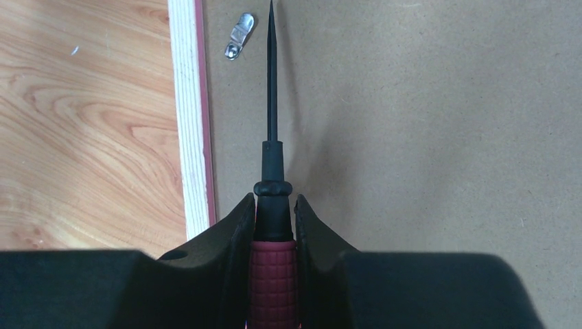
**Question:** If I drew a straight line from the screwdriver @ 273,171 to the metal clip @ 238,35, how long would it be? Measure in centimetres.
**Answer:** 7.5

**Question:** What's the distance from my viewpoint to the metal clip @ 238,35? Measure in centimetres.
**Answer:** 15.0

**Question:** how far away is the screwdriver @ 273,171 from the camera in this shot
Measure in centimetres.
**Answer:** 12.6

**Question:** Tell me how far into the scene point 462,221 sits, measured from the camera. Measure in centimetres.
**Answer:** 14.7

**Question:** Compare point 285,172 with point 323,246: which one is closer to the camera?
**Answer:** point 323,246

**Question:** Does the camera see point 49,161 at a greater distance than point 513,256?
**Answer:** Yes

**Question:** Can you tell how far point 403,43 is from the camera? Measure in centimetres.
**Answer:** 13.8

**Question:** From this vantage point, how far off is point 438,65? Measure in centimetres.
**Answer:** 13.7

